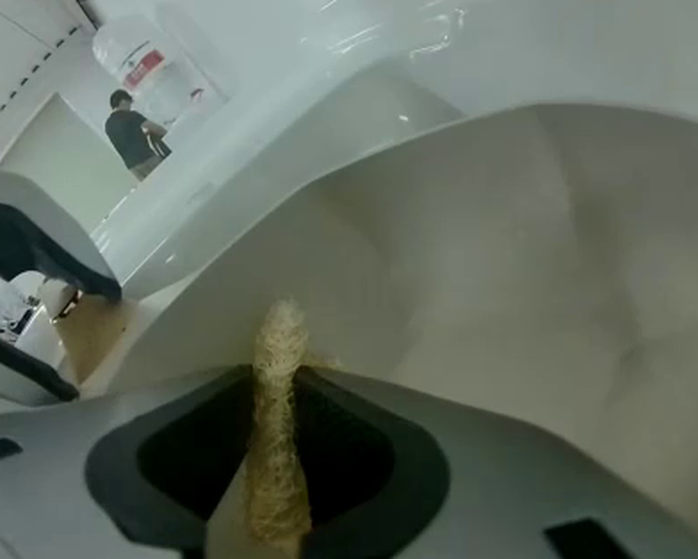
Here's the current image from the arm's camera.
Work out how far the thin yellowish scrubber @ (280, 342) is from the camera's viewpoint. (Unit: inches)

It's 4.5in away.

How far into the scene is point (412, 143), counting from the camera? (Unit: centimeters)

About 11.6cm from the camera.

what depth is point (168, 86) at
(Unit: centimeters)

Depth: 65.4cm.

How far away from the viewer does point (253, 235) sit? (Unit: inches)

4.6in or so.

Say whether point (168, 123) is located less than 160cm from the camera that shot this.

yes

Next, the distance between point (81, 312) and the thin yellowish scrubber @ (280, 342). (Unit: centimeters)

roughly 11.6cm

